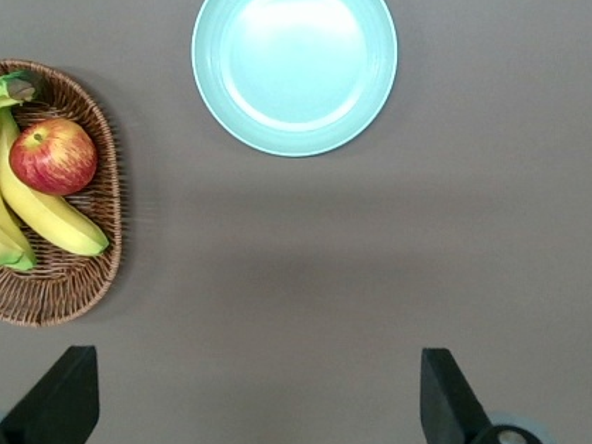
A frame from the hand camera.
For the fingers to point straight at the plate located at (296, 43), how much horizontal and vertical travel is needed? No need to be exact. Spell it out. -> Right: one centimetre / up: fourteen centimetres
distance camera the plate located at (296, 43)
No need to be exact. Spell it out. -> Fifty-four centimetres
